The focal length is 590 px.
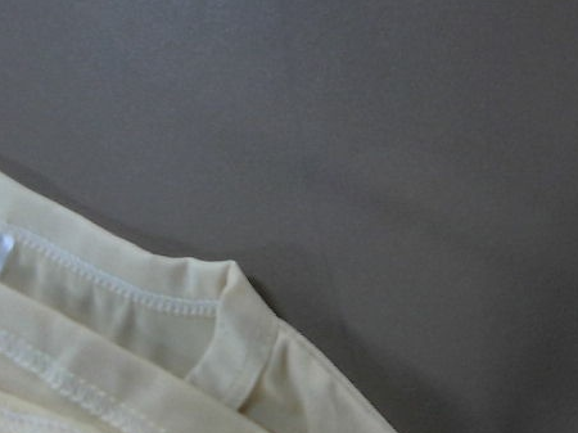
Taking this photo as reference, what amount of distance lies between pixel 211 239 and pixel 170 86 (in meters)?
0.048

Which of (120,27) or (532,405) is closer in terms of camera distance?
(532,405)

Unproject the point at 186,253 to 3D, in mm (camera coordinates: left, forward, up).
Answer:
(30, 178, -11)

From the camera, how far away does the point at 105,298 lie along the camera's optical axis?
0.180 meters

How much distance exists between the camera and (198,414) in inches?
6.58

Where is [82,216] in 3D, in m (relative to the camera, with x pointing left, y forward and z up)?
(0.063, 0.186, 0.000)

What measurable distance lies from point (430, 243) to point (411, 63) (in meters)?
0.051

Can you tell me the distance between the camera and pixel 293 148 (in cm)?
17.2

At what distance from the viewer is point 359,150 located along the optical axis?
167mm

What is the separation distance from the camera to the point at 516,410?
0.152m

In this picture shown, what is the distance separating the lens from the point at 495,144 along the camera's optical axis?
15.9 cm

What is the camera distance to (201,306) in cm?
17.2

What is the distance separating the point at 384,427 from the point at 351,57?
103 mm

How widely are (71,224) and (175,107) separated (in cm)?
4.7

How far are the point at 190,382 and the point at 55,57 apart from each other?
0.110 m

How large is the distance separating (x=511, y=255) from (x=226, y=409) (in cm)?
8.9

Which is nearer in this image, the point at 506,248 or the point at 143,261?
the point at 506,248

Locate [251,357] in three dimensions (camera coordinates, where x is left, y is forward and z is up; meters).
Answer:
(0.010, 0.166, -0.039)

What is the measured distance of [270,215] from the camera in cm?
17.2

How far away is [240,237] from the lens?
174mm

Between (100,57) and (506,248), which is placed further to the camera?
(100,57)
